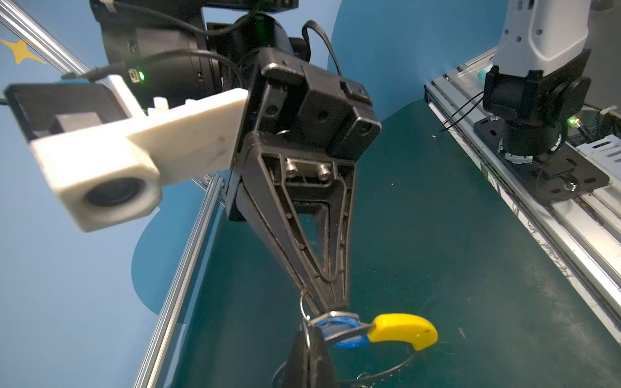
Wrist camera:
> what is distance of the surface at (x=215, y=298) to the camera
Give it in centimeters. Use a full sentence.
In camera coordinates, the surface at (x=215, y=298) has a depth of 56.0 cm.
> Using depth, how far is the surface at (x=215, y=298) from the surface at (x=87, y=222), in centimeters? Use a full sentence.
The distance separating the surface at (x=215, y=298) and the surface at (x=87, y=222) is roughly 54.0 cm.
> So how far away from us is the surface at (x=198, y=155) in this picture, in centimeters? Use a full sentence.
The surface at (x=198, y=155) appears at a camera distance of 11.1 cm.
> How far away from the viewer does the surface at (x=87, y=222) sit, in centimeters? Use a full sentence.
The surface at (x=87, y=222) is at a depth of 8.0 cm.
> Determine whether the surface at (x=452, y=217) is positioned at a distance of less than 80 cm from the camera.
Yes
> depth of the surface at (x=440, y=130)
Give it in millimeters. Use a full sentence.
The distance between the lens and the surface at (x=440, y=130) is 462 mm.
